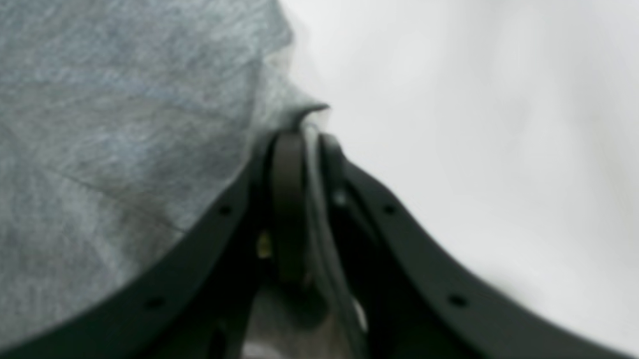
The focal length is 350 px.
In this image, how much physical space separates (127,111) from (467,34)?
12.3 centimetres

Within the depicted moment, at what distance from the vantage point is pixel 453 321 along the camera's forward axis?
0.178 feet

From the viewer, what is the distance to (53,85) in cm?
13.3

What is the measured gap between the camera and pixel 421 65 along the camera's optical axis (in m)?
0.12

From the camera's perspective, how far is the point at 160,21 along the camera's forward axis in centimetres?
12.6

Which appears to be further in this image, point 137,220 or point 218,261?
point 137,220

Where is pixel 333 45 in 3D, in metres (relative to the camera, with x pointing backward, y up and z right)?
(-0.124, 0.048, 0.005)

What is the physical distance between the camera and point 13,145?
133 millimetres

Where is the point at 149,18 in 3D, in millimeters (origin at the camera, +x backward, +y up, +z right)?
(-126, 60, -63)

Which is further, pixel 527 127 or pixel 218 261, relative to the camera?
pixel 527 127

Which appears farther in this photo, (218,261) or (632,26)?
(632,26)

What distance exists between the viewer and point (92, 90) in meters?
0.13

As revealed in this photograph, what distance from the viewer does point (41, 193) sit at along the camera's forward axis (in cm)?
12.9

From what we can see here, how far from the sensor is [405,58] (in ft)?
0.39

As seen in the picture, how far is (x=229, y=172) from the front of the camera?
12.2 cm

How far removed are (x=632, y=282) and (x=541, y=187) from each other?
0.04 meters

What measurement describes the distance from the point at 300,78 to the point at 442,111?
0.163 ft

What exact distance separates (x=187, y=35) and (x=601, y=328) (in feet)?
0.55

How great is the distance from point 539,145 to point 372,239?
0.07 m

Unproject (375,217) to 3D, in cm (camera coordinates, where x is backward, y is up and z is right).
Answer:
(-8.1, -0.9, 1.3)

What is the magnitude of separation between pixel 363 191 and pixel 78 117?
11.4cm
